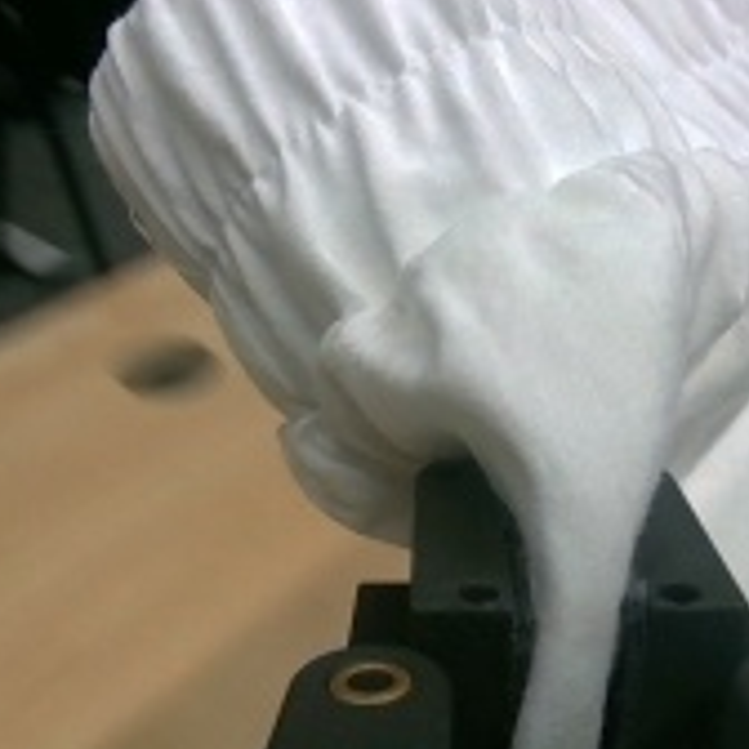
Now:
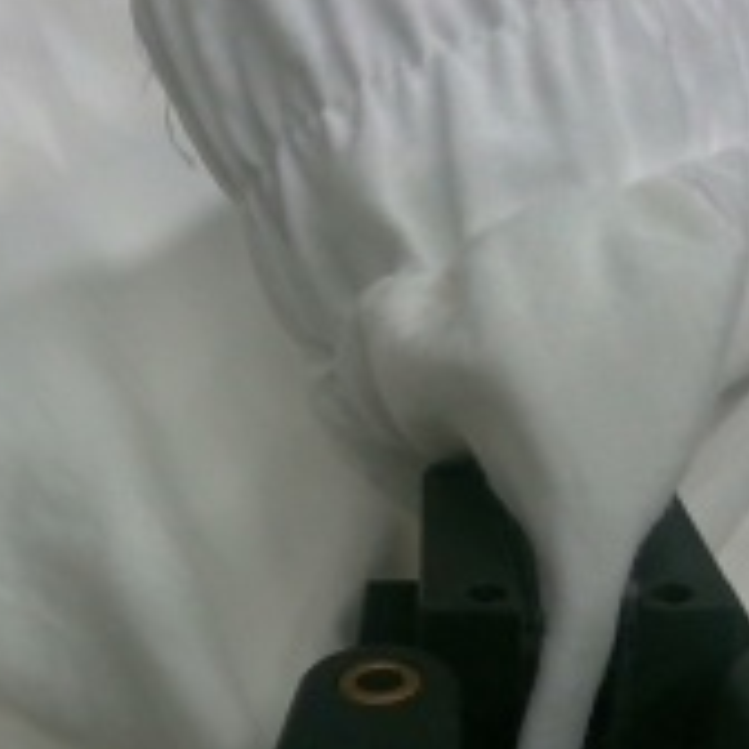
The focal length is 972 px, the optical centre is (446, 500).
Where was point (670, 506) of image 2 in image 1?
on the gripper
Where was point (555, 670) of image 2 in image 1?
moved
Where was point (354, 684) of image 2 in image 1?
on the gripper
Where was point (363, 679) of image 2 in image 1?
on the gripper
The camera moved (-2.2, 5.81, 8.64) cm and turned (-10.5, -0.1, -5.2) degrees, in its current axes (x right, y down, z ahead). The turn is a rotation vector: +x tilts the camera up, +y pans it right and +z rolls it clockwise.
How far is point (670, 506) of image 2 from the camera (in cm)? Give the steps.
Same point in image 1: it moves with the camera, so can't triangulate
Depth ~ 9.8 cm
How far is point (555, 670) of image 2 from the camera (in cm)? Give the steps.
Same point in image 1: it moved, so can't triangulate
Depth ~ 8.4 cm
